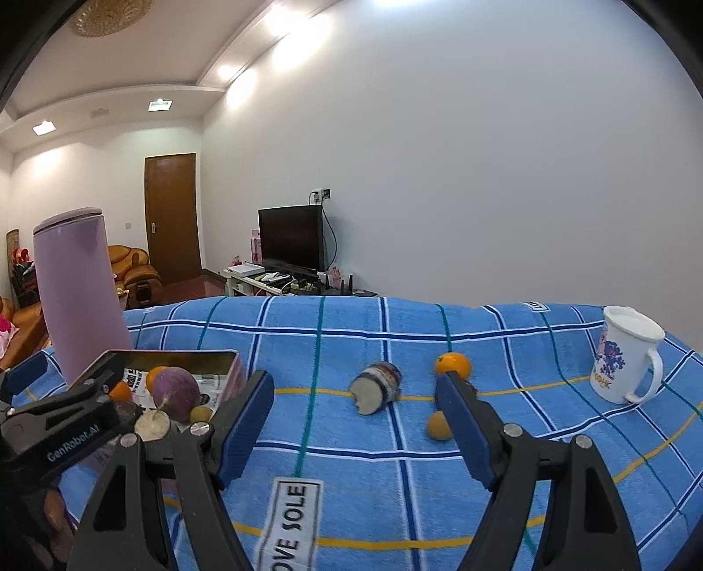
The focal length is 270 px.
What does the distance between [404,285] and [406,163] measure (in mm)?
690

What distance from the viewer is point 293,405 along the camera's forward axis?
9.82 inches

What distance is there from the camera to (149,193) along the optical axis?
293.7cm

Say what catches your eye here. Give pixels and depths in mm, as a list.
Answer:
- blue checked cloth (351,334): 321 mm
- blanket label (287,522): 128 mm

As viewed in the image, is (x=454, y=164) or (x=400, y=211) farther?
(x=400, y=211)

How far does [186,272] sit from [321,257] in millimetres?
3166

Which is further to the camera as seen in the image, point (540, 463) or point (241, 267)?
point (241, 267)

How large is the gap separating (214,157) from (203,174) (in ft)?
1.72

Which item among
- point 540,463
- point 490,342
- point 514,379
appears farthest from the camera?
point 490,342

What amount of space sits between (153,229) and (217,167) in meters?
1.41

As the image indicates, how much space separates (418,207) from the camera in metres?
1.34

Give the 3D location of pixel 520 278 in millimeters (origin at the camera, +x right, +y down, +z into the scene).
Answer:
(763, -110, 1070)

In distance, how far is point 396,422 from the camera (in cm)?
22.9

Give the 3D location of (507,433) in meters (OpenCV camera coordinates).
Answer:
(0.049, 0.042, 0.069)

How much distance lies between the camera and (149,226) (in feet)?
10.13

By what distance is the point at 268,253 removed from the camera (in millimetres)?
2152

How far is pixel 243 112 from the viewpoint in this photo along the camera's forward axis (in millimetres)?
2288

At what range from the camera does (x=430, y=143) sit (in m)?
1.18
